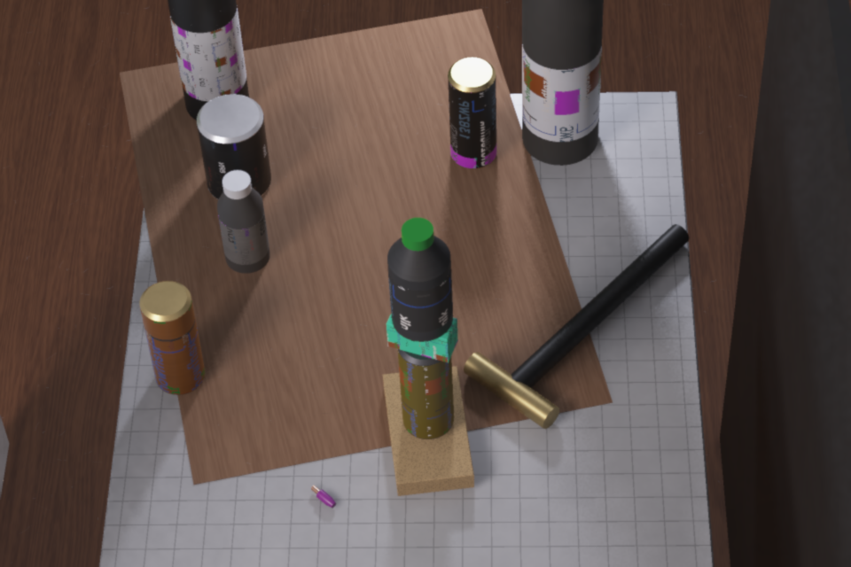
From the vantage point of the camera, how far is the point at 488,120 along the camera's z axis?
2.506 metres

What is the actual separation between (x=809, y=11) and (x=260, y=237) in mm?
644

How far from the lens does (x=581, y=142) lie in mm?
2540

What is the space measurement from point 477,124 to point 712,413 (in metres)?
0.881

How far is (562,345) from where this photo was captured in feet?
7.774

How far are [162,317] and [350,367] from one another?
0.228 m

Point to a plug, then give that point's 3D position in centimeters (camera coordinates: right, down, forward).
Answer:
(324, 497), at (-10.3, 21.7, 227.6)

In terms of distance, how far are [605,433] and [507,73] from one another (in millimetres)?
1430

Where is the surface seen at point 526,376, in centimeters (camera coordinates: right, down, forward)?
(10.5, 9.8, 234.4)

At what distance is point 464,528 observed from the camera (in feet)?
7.409

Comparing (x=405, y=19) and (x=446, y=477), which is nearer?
(x=446, y=477)

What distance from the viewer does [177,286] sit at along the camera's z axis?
2.295 metres

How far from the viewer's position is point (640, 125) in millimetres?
2599

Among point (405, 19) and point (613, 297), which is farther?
point (405, 19)

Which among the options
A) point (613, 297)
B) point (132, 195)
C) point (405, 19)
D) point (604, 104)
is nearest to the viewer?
point (613, 297)

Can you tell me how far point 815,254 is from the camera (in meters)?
2.191

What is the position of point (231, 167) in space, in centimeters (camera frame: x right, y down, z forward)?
(-21.5, -12.8, 248.9)

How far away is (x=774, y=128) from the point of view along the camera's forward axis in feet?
8.231
